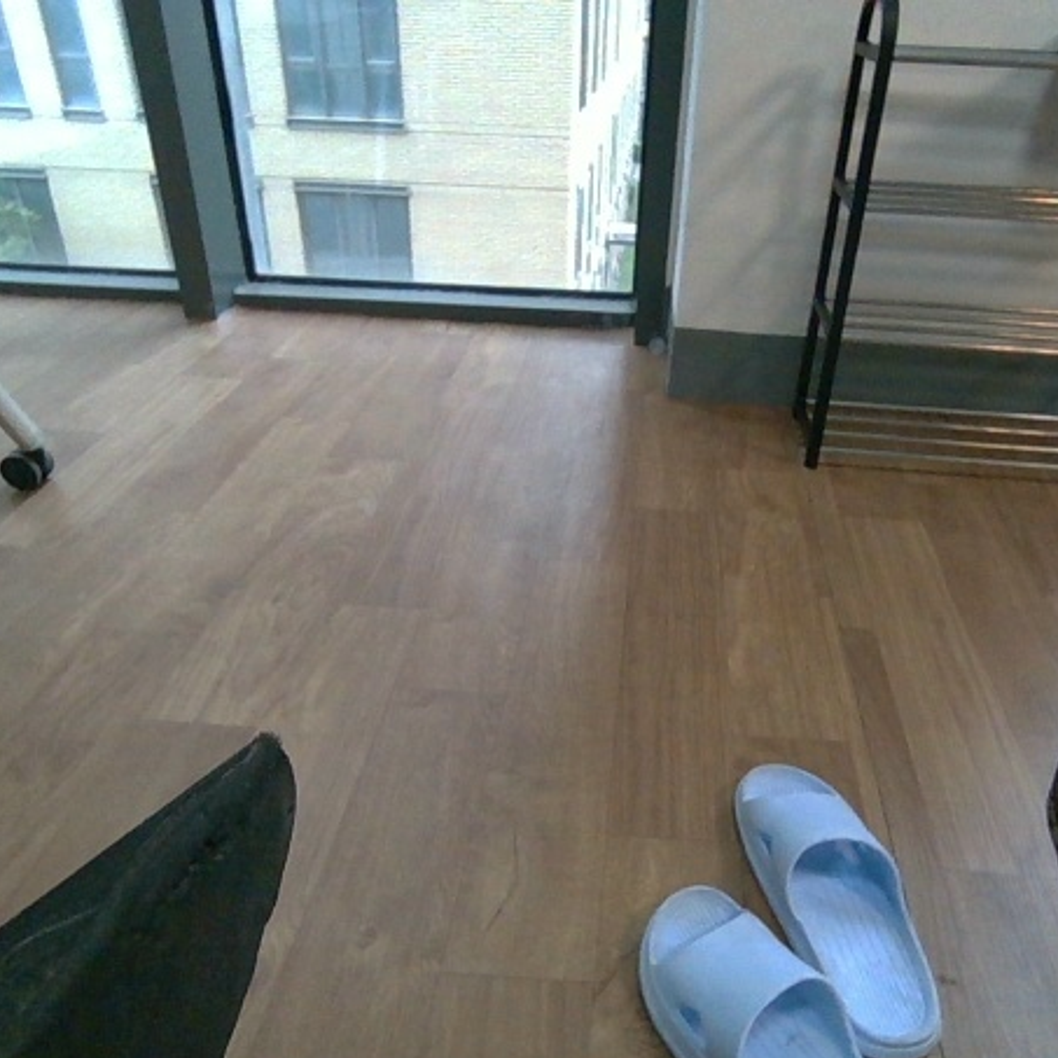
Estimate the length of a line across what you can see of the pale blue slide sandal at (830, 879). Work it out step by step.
Actual span ≈ 23.5 cm
Edge pixels: (773, 765), (918, 1056)
Span in pixels = √((918 − 773)² + (1056 − 765)²) = 325 px
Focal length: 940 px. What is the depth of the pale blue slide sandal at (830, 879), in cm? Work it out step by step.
Depth = focal length × actual span / span in pixels = 940 × 23.5 / 325 = 68.0 cm
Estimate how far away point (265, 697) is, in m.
0.852
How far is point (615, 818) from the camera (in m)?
0.743
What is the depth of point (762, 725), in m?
0.836
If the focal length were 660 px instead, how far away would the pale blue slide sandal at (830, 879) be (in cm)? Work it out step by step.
Depth = focal length × actual span / span in pixels = 660 × 23.5 / 325 = 47.7 cm
